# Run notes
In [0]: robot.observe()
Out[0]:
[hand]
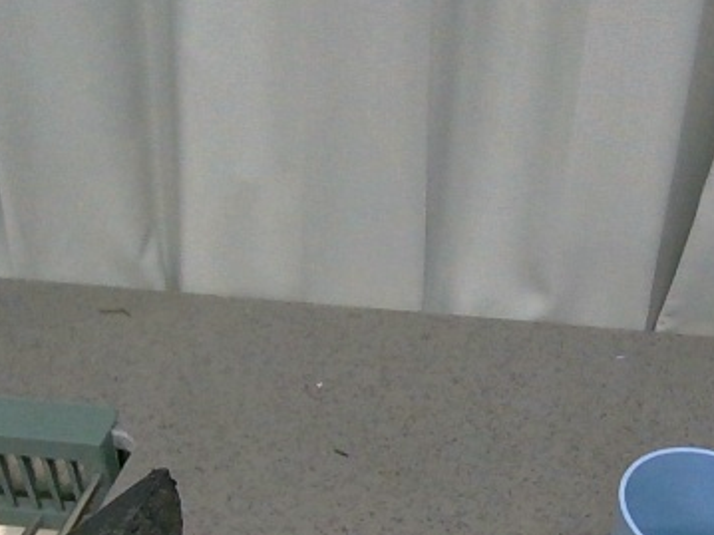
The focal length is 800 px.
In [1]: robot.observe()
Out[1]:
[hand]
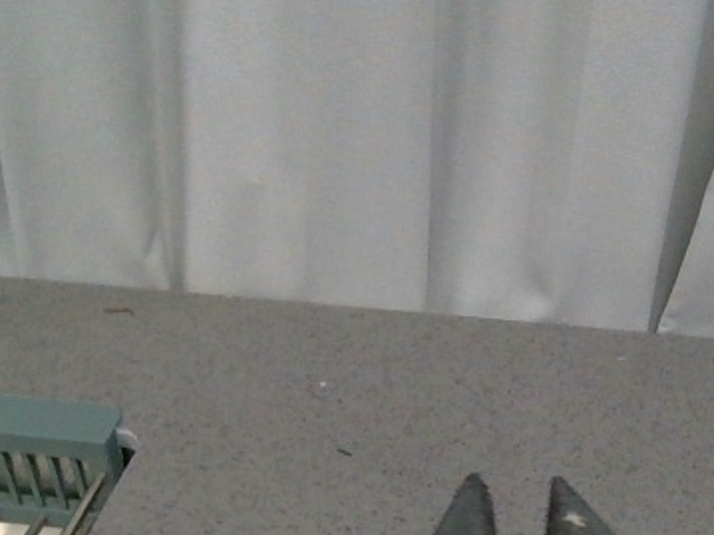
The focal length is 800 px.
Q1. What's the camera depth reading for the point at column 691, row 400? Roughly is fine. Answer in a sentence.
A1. From the lens, the point at column 691, row 400 is about 56 centimetres away.

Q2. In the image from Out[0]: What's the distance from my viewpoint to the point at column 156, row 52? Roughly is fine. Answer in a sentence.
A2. From the lens, the point at column 156, row 52 is about 61 centimetres away.

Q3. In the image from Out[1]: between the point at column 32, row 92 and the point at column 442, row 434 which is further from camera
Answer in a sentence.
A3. Of the point at column 32, row 92 and the point at column 442, row 434, the camera is farther from the point at column 32, row 92.

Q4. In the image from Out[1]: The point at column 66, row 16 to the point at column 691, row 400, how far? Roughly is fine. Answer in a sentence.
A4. The point at column 66, row 16 and the point at column 691, row 400 sit about 53 centimetres from each other.

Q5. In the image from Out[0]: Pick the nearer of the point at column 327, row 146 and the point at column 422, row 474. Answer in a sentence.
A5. Between the point at column 422, row 474 and the point at column 327, row 146, the nearer to the camera turns out to be the point at column 422, row 474.

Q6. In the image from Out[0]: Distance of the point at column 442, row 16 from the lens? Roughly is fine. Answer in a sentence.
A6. The point at column 442, row 16 is at a depth of 56 centimetres.

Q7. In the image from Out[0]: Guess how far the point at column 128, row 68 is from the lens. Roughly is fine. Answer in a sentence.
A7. The camera sees the point at column 128, row 68 at a depth of 61 centimetres.

